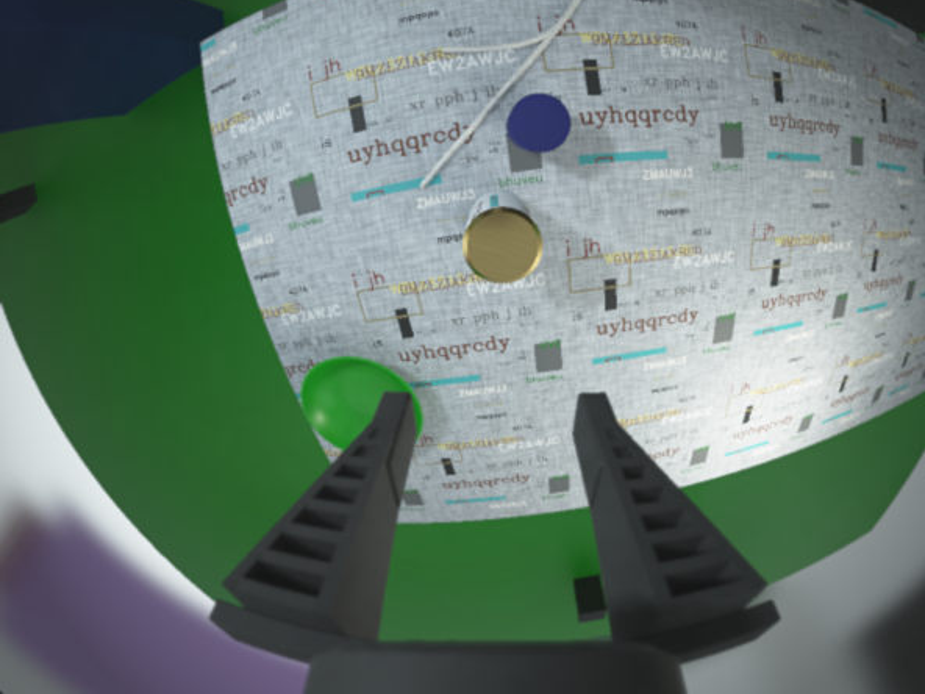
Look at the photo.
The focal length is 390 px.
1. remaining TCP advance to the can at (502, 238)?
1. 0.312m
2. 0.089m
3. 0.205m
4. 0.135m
3
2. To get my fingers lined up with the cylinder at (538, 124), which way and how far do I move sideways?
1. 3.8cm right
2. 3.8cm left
1
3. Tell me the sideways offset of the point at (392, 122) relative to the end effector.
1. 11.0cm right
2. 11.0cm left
2
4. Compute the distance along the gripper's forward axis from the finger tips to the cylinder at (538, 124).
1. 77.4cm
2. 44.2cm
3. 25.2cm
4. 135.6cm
3
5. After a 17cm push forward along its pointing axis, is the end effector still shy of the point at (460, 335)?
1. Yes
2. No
1
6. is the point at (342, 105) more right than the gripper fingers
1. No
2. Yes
1
